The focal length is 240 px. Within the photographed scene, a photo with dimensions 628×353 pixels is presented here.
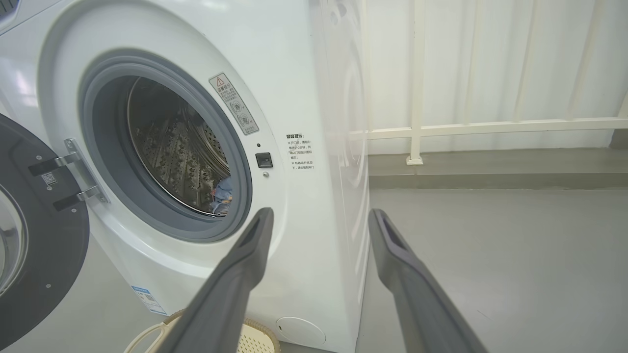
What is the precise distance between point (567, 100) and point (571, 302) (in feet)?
2.913

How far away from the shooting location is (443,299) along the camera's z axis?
65 mm

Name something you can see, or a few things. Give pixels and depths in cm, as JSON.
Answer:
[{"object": "white railing", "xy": [465, 127], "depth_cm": 105.8}]

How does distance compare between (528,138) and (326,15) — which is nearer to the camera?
(326,15)

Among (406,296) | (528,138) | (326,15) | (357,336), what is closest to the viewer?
(406,296)

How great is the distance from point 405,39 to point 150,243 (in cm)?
119.6

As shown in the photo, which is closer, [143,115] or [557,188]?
[143,115]

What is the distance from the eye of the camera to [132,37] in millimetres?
301

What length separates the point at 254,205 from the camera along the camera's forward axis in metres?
0.387

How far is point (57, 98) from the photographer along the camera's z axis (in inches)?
15.48

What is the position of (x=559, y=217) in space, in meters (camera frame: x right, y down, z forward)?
(0.845, 0.075, 0.787)

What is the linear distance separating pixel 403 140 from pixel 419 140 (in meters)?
0.108

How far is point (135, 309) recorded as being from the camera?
730 millimetres

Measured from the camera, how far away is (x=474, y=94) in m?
1.052

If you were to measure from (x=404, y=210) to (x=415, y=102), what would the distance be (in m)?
0.497

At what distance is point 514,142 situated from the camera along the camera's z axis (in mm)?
1126

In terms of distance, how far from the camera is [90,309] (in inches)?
29.78

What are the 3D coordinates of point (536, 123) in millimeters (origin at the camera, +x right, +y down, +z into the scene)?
(940, -302, 968)
